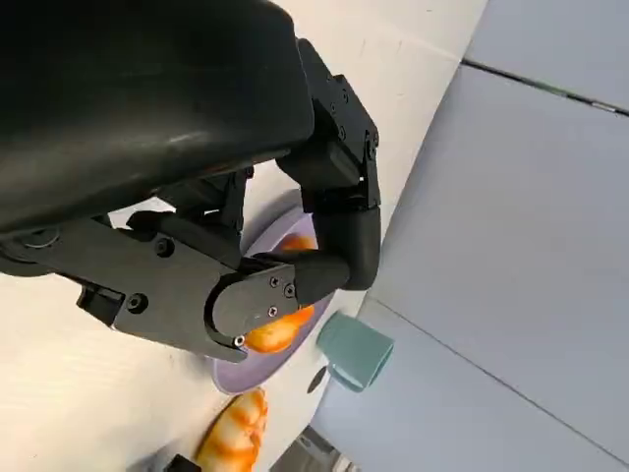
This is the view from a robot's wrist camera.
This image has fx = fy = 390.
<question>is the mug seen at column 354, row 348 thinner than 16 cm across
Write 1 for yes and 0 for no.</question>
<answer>1</answer>
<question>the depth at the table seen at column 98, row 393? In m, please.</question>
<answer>0.240 m or so.</answer>
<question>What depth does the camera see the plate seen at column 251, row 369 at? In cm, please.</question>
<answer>Its depth is about 36.8 cm.</answer>
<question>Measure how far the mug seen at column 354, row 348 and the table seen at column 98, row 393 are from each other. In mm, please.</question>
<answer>My estimate is 332 mm.</answer>
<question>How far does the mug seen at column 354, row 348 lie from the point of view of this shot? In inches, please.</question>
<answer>Approximately 20.2 in.</answer>
